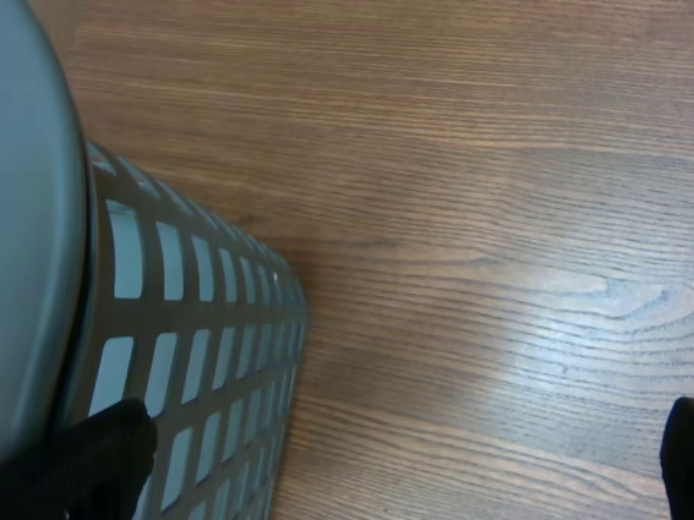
Prompt: Up or down in the image to point at the grey slotted basket at pixel (6, 289)? If something is missing from the image, reply "can't see it".
Response: Up

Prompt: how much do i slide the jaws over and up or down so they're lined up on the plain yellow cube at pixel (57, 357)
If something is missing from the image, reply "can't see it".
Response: can't see it

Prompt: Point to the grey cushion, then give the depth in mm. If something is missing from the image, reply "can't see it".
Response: can't see it

